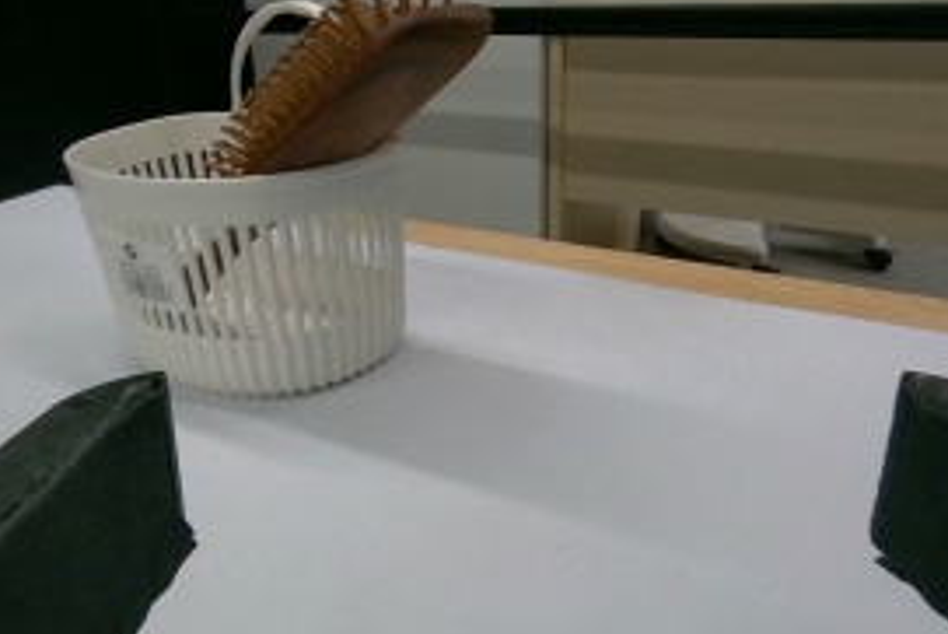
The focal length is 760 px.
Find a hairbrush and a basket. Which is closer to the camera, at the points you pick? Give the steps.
Hairbrush: at (379, 54), depth ≈ 25.1 cm
Basket: at (253, 267), depth ≈ 30.2 cm
Comparison: 25.1 < 30.2
Closer to the camera: hairbrush
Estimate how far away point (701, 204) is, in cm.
145.7
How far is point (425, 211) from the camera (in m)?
1.729
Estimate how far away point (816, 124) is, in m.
1.288
